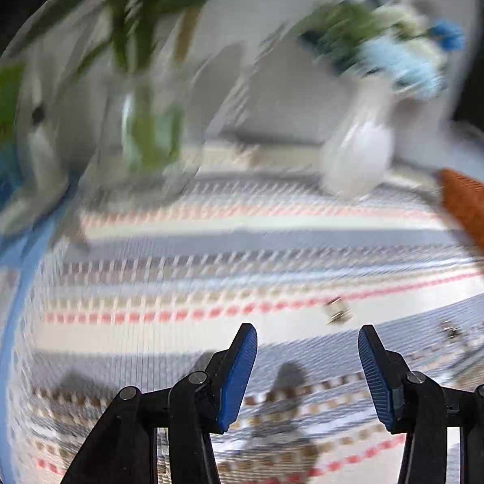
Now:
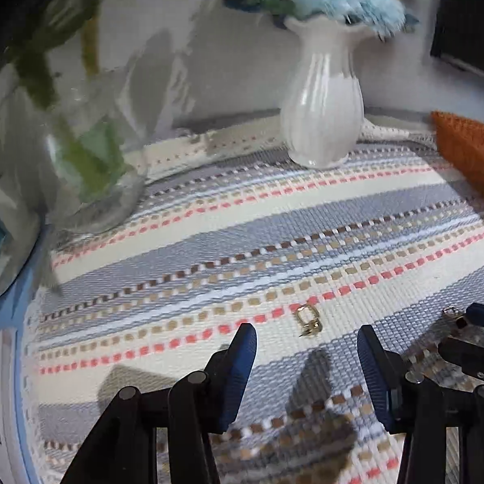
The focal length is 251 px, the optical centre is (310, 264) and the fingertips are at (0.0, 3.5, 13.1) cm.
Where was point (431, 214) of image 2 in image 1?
[431, 251]
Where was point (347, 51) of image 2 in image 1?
[390, 108]
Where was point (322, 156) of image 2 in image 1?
[351, 189]
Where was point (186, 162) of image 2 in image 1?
[231, 166]
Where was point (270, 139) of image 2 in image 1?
[308, 166]
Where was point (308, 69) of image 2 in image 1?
[354, 116]
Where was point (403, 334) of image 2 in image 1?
[398, 338]
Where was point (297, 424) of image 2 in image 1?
[287, 402]
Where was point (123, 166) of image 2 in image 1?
[177, 153]
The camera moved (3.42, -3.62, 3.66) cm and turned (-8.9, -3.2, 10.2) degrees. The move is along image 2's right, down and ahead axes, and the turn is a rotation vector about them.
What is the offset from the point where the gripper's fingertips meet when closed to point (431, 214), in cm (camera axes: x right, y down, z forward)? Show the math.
In image 1: (431, 251)
Lens distortion: too large to triangulate
Depth by eye ~ 24.5 cm
Right of the camera ~ 13.1 cm
Down from the camera ~ -5.5 cm
Offset = (right, down, depth) - fingertips = (13.1, -5.5, 24.5) - (0.0, 3.5, 13.1) = (13.1, -9.0, 11.4) cm
If I closed now, would that point be between the fingertips? no
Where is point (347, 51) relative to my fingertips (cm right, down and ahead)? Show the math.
In image 1: (390, 108)
Lens distortion: too large to triangulate
Depth by eye ~ 17.2 cm
Right of the camera ~ 3.5 cm
Down from the camera ~ -20.4 cm
Offset = (right, down, depth) - fingertips = (3.5, -20.4, 17.2) - (0.0, 3.5, 13.1) = (3.5, -23.9, 4.1) cm
If I closed now, would that point be between the fingertips? no
